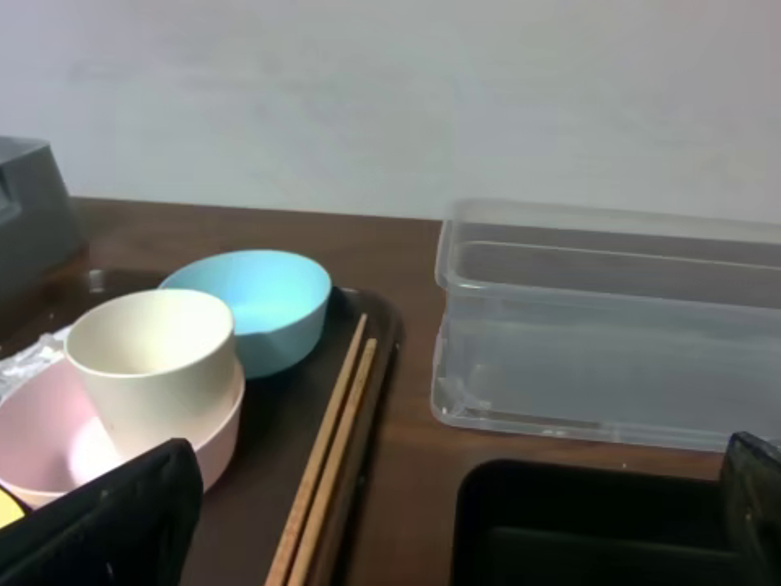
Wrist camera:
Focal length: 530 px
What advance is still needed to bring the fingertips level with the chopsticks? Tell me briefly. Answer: About 0.167 metres.
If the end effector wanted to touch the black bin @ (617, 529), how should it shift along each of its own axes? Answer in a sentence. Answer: The move is 0.084 metres to the right, 0.150 metres down and 0.121 metres forward.
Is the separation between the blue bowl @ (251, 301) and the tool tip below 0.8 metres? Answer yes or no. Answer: yes
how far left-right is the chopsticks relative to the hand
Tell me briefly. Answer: It's 0.065 metres to the left.
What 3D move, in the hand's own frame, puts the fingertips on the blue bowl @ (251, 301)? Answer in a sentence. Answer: Move 0.161 metres to the left, 0.113 metres down and 0.308 metres forward.
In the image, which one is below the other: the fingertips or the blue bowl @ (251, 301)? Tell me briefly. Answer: In the image, the fingertips are below the blue bowl @ (251, 301).
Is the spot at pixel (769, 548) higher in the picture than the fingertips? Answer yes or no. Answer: No.
